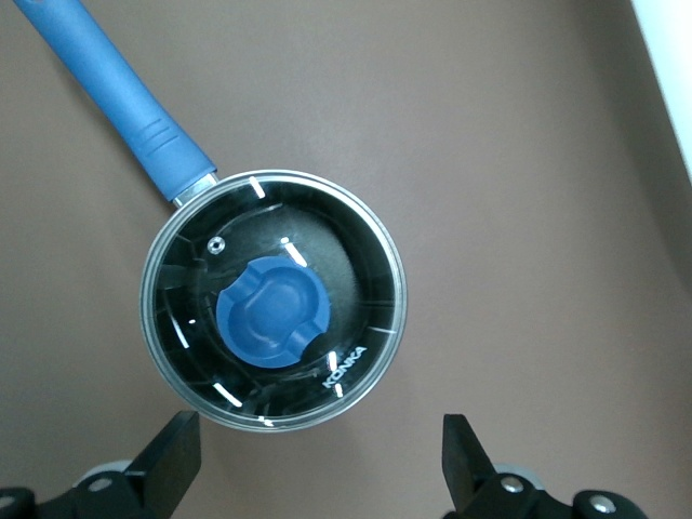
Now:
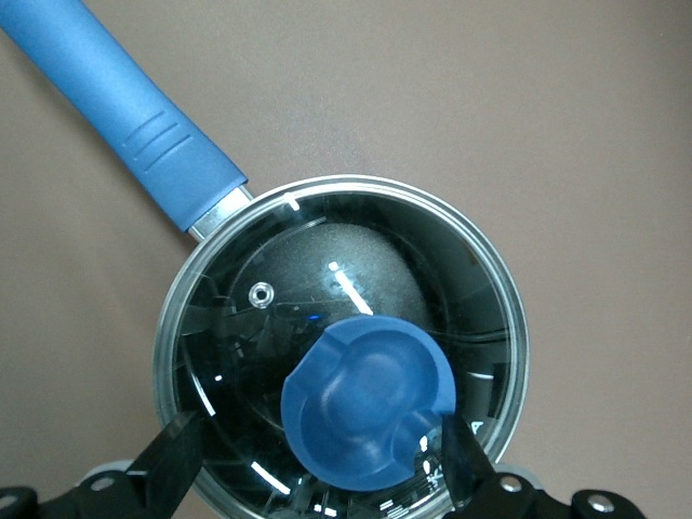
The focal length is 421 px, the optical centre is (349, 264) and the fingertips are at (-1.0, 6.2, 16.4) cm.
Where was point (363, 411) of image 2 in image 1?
[271, 319]
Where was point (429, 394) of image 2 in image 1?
[313, 312]
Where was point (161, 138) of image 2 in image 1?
[158, 136]
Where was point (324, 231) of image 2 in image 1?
[279, 214]
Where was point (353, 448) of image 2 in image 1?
[262, 343]
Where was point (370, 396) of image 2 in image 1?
[276, 310]
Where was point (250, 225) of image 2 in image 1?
[214, 200]
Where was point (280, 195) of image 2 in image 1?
[236, 180]
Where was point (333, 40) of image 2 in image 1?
[298, 69]
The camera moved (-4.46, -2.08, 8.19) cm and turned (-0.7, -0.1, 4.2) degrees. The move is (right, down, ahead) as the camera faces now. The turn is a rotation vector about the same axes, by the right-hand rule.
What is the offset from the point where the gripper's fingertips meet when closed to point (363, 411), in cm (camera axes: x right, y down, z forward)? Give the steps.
In image 1: (271, 319)
Lens distortion: small
Corrected for the turn = (271, 319) rotated by (0.7, 0.1, -4.2) degrees = (276, 319)
Parallax in y = 319 − 411 = -92 px
Pixels from centre = 319 − 264 = 55 px
Depth = (focal length × move down − pixels from centre × move ahead) / parallax = (421 × (-2.08) − 55 × 8.19) / (-92) = (-875.68 − 450.45) / (-92) = -1326.13 / (-92) = 14.4 cm
Right of the camera = (x − centre x) × depth / focal length = (363 − 349) × 14.4 / 421 = 0.5 cm
Down from the camera = (y − centre y) × depth / focal length = (411 − 264) × 14.4 / 421 = 5.0 cm
From the fingertips = (right, down, depth) − fingertips = (0.5, 5.0, 14.4) − (-1.0, 6.2, 16.4) = (1.5, -1.2, -2.0) cm
Would the fingertips close on that exact spot? maybe
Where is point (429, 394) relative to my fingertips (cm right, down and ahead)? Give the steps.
In image 1: (313, 312)
Lens distortion: small
Corrected for the turn = (313, 312) rotated by (0.7, 0.1, -4.2) degrees = (317, 309)
Parallax in x = 317 − 429 = -112 px
Pixels from centre = 317 − 349 = -32 px
Depth = (focal length × move right − pixels from centre × move ahead) / parallax = (421 × (-4.46) − (-32) × 8.19) / (-112) = (-1877.66 − (-262.08)) / (-112) = -1615.58 / (-112) = 14.4 cm
Right of the camera = (x − centre x) × depth / focal length = (429 − 349) × 14.4 / 421 = 2.7 cm
Down from the camera = (y − centre y) × depth / focal length = (394 − 264) × 14.4 / 421 = 4.4 cm
From the fingertips = (right, down, depth) − fingertips = (2.7, 4.4, 14.4) − (-1.0, 6.2, 16.4) = (3.7, -1.8, -2.0) cm
Would the fingertips close on that exact spot? no
